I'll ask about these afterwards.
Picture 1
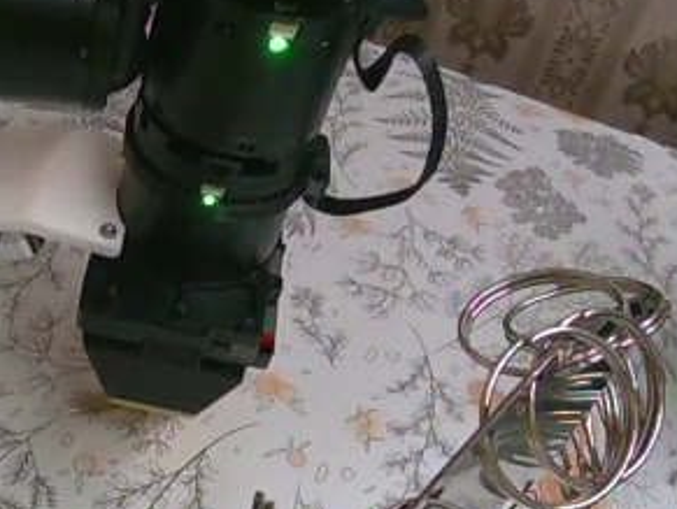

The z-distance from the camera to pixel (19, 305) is 0.414 meters.
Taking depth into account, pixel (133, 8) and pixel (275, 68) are 0.039 meters apart.
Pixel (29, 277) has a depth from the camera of 0.429 meters.
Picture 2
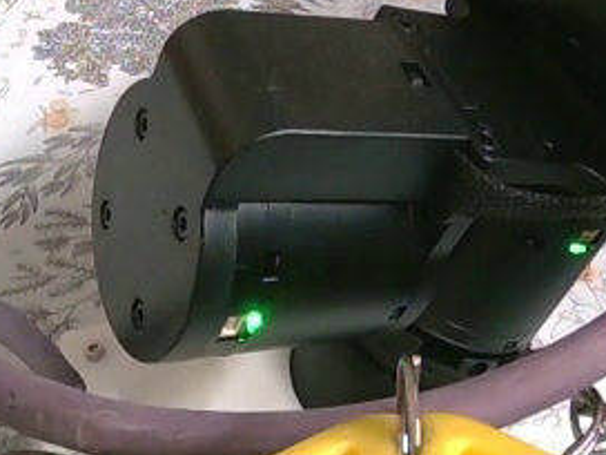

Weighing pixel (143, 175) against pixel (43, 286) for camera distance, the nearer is pixel (143, 175).
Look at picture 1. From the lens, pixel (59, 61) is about 0.225 meters away.
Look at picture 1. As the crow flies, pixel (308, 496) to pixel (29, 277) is 0.175 meters.
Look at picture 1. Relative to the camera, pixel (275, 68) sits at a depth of 0.236 meters.
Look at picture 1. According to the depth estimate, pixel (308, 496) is 0.372 meters from the camera.
